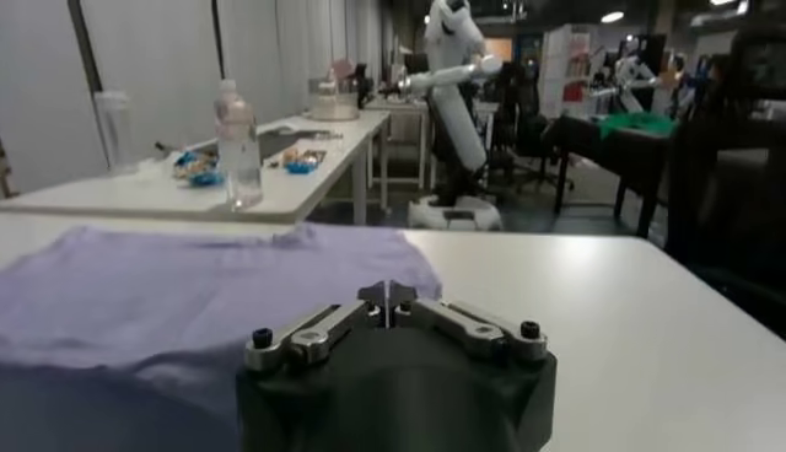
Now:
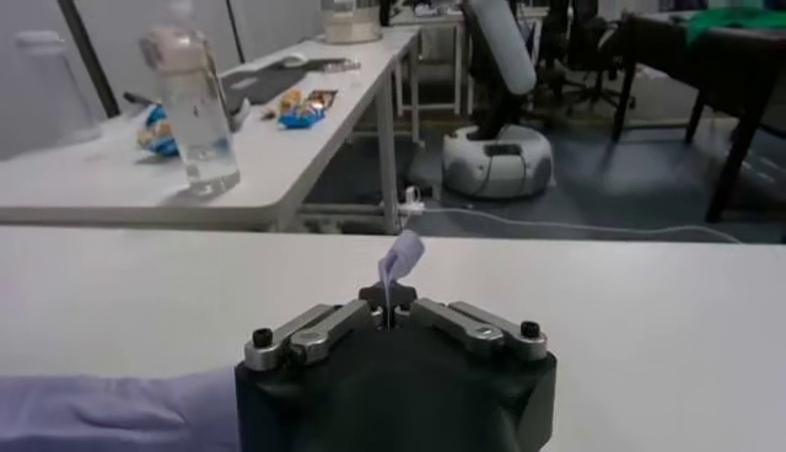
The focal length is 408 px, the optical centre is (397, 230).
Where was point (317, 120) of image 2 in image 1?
[312, 170]
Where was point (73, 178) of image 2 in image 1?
[131, 194]
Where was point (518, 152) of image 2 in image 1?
[472, 217]
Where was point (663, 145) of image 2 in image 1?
[596, 221]
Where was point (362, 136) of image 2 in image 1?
[336, 202]
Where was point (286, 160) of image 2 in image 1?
[294, 190]
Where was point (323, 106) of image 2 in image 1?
[316, 160]
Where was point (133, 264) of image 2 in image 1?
[202, 236]
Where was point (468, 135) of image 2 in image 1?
[430, 202]
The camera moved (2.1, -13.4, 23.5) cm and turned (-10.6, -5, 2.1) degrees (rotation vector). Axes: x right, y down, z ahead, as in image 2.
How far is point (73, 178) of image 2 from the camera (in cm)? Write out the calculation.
Same point in image 1: (131, 194)
Lens distortion: small
Without the rotation = (131, 194) rotated by (10.6, 5, -2.1) degrees = (170, 129)
Disparity in x = 170 − 73 = 97 px
Pixels from centre = 170 − 397 = -227 px
Depth = (focal length × move right − pixels from centre × move ahead) ÷ disparity = (408 × 2.1 − (-227) × 23.5) ÷ 97 = (856.8 − (-5334.5)) ÷ 97 = 6191.3 ÷ 97 = 63.8 cm
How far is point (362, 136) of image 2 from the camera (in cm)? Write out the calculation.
Same point in image 1: (336, 202)
Lens distortion: small
Without the rotation = (336, 202) rotated by (10.6, 5, -2.1) degrees = (368, 127)
Disparity in y = 127 − 136 = -9 px, too small to triangulate
Depth ≈ 317.7 cm
